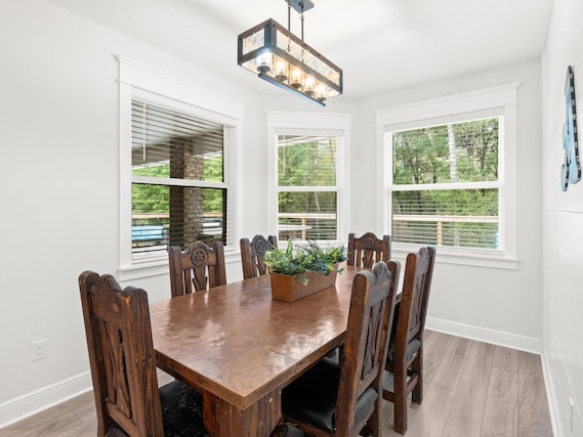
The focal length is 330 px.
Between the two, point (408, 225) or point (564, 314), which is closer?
point (564, 314)

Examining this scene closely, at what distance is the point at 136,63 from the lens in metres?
2.70

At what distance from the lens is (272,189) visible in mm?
4031

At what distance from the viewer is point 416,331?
6.89 feet

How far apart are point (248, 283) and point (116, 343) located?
127 centimetres

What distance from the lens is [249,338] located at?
1350mm

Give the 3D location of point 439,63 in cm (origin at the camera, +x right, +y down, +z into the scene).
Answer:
(142, -149, 323)

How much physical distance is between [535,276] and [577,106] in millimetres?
2416

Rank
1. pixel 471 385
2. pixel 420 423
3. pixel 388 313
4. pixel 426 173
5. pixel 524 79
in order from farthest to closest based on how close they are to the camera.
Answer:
pixel 426 173 > pixel 524 79 > pixel 471 385 > pixel 420 423 > pixel 388 313

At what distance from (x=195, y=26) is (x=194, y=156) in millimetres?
1211

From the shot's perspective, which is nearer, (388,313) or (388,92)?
(388,313)

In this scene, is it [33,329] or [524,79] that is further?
[524,79]

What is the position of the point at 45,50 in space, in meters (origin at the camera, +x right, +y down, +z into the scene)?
(-1.66, -1.14, 2.20)

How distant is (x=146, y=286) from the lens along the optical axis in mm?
2836

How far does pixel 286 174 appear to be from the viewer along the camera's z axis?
4125 millimetres

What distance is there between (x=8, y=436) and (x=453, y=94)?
15.0 ft

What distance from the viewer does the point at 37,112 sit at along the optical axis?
2163mm

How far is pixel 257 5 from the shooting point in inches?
89.9

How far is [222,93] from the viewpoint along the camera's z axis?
3.52 m

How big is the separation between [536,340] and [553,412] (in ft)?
4.04

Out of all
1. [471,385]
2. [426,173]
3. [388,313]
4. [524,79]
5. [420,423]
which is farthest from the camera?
[426,173]

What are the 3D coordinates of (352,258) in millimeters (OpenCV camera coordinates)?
(577, 377, 3132)

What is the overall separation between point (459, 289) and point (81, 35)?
13.4 feet
